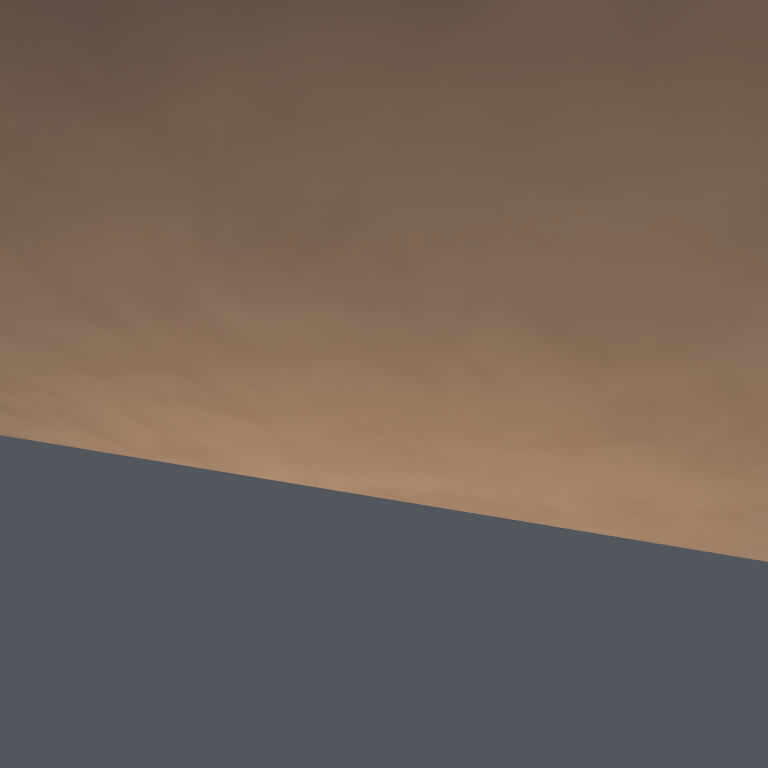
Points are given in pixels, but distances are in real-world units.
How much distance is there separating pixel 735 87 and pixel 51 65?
3.143 ft

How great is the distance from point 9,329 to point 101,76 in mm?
1169

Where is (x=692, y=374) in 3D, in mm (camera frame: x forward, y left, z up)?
(1118, -650, 20)

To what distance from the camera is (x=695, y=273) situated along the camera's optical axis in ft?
2.912

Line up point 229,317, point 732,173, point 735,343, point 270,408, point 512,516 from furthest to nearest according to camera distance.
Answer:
point 512,516 > point 270,408 > point 229,317 > point 735,343 > point 732,173

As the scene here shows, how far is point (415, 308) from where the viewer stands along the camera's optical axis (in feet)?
3.710

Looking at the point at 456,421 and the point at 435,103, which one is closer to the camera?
the point at 435,103

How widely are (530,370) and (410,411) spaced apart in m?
0.423

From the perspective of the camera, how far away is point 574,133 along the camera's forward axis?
727mm

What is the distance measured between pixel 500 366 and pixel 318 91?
720 mm

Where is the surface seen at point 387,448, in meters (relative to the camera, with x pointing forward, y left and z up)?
(1.822, -0.012, -0.222)

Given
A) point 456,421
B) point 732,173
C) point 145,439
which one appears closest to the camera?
point 732,173

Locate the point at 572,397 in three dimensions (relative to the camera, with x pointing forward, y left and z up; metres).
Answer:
(1.295, -0.460, -0.033)

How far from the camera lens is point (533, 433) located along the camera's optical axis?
149.8 cm

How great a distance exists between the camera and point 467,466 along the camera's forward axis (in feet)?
5.922

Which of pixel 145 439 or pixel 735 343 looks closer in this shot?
pixel 735 343

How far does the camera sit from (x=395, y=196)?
886 mm

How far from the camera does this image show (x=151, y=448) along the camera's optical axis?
242.8cm

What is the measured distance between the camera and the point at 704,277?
0.891 metres

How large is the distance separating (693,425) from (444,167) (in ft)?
3.001

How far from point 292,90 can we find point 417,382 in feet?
2.589

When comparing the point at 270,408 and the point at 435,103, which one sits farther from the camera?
the point at 270,408

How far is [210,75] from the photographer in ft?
2.529
